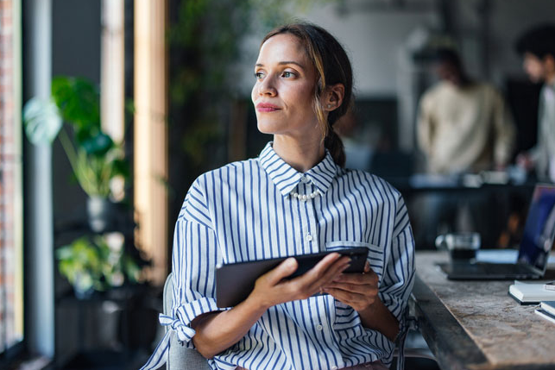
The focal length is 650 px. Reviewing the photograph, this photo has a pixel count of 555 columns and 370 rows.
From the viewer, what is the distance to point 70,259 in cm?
274

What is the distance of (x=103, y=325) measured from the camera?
3421 mm

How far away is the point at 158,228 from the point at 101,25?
6.12 feet

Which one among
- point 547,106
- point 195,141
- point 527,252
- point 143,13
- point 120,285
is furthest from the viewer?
point 195,141

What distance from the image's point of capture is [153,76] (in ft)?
15.5

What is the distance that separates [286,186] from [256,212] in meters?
0.08

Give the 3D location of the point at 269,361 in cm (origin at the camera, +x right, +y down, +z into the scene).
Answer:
(-1, 33, 121)

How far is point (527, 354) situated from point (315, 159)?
62cm

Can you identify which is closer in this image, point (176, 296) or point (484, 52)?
point (176, 296)

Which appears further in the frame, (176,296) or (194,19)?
(194,19)

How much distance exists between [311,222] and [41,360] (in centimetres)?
198

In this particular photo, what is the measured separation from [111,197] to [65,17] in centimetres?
86

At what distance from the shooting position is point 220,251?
123 centimetres

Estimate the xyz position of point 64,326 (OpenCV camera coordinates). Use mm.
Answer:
(-988, 656, 3016)

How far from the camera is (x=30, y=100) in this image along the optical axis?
281cm

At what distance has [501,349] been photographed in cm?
97

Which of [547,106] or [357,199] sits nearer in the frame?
[357,199]

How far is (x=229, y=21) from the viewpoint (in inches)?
216

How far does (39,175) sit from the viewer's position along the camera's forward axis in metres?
2.83

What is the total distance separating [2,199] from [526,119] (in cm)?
563

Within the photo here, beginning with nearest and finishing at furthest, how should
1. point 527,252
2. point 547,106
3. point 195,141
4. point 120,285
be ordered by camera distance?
1. point 527,252
2. point 120,285
3. point 547,106
4. point 195,141

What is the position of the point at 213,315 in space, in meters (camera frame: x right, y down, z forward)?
(-0.12, 0.24, 1.21)

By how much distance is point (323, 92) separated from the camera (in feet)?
4.38
